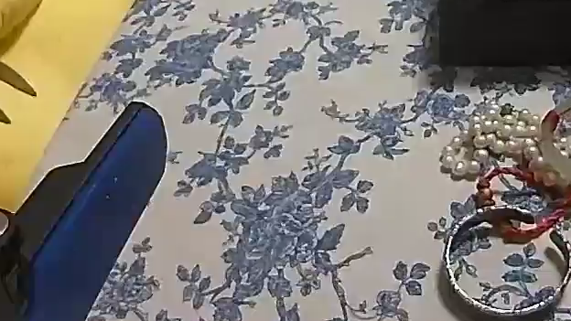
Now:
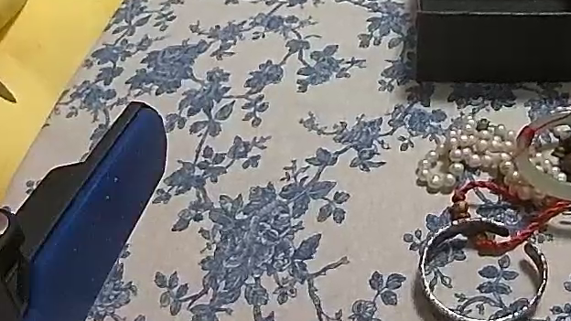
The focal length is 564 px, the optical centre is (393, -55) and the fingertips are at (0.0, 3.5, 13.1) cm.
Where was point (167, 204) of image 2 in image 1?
[189, 196]
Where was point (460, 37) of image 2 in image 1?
[482, 21]
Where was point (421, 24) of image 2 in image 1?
[442, 8]
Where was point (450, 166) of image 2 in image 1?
[474, 153]
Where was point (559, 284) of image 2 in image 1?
out of view
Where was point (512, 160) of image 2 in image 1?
[537, 145]
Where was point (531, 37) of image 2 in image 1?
[553, 19]
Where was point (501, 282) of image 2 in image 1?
[526, 271]
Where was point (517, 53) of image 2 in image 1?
[540, 36]
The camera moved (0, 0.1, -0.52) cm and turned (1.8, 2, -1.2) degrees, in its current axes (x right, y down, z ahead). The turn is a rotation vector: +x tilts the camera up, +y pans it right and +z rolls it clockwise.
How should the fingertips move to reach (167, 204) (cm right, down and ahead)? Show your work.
Match in image 1: (189, 196)
Lens distortion: too large to triangulate
Depth ≈ 27.5 cm
Right of the camera ≈ -12.7 cm
Down from the camera ≈ 14.6 cm
Offset = (right, down, depth) − fingertips = (-12.7, 14.6, 27.5) − (0.0, 3.5, 13.1) = (-12.7, 11.1, 14.4) cm
Is that point where the fingertips would close? no
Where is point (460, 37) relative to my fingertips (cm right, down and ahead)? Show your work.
Match in image 1: (482, 21)
Lens distortion: small
Without the rotation = (482, 21) rotated by (-1.8, -2, 1.2) degrees = (461, 40)
Disparity in y = 40 − 37 = 3 px, too small to triangulate
Depth ≈ 35.8 cm
Right of the camera = (x − centre x) × depth ÷ focal length = (460 − 393) × 35.8 ÷ 564 = 4.3 cm
Down from the camera = (y − centre y) × depth ÷ focal length = (37 − (-55)) × 35.8 ÷ 564 = 5.8 cm
Offset = (right, down, depth) − fingertips = (4.3, 5.8, 35.8) − (0.0, 3.5, 13.1) = (4.3, 2.3, 22.7) cm
Is that point where the fingertips would close? no
